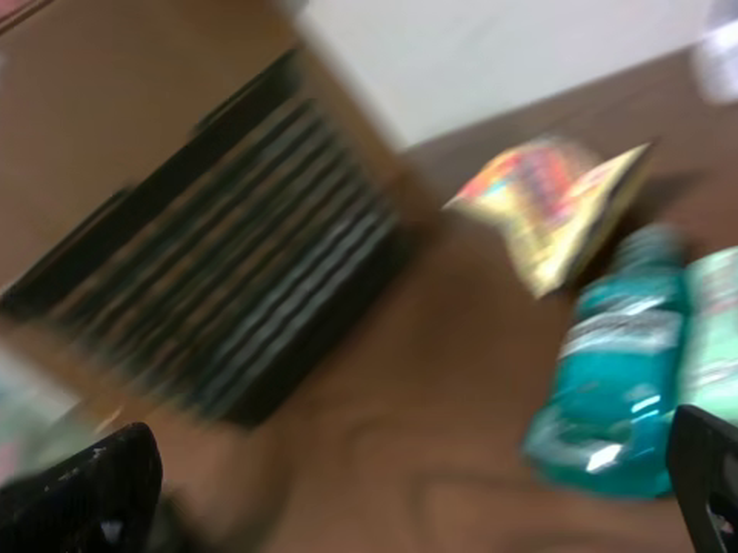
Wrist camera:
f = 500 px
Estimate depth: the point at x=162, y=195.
Roughly 19.1 inches from the viewpoint.
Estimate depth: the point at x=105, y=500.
Roughly 3.0 inches from the viewpoint.
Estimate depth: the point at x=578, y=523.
Roughly 9.5 inches from the viewpoint.
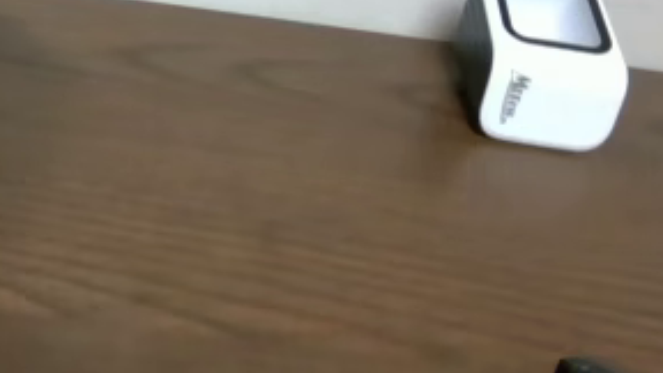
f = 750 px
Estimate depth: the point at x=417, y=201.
Roughly 17.4 inches from the viewpoint.
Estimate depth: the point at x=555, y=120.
Roughly 20.4 inches from the viewpoint.
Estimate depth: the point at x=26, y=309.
Roughly 12.0 inches from the viewpoint.
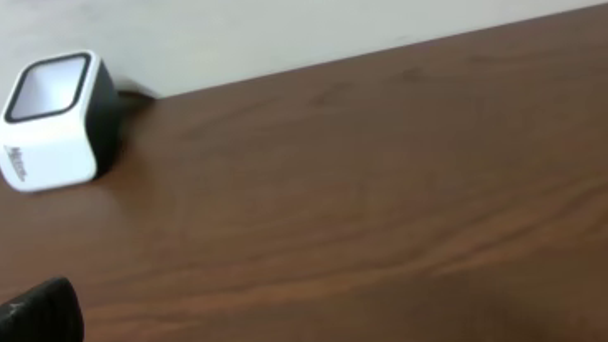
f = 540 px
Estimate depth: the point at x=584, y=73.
Roughly 17.8 inches from the viewpoint.
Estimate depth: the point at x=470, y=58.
Roughly 20.8 inches from the viewpoint.
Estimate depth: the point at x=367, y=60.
Roughly 22.8 inches from the viewpoint.
